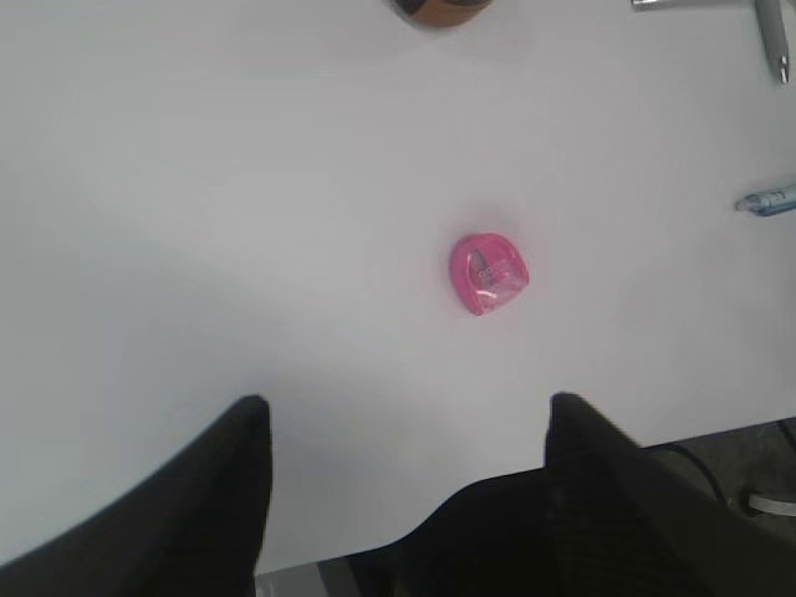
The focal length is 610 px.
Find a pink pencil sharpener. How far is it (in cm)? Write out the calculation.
Position in the image: (489, 274)
Opposite edges: (469, 235), (503, 304)
Apparent size = sqrt((503 - 469)**2 + (304 - 235)**2) = 77 px
Actual size ~ 4.1 cm
Distance = focal length * actual size / apparent size = 610 * 4.1 / 77 = 32.5 cm
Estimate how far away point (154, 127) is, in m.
0.281
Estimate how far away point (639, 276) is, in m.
0.364
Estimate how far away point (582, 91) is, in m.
0.347
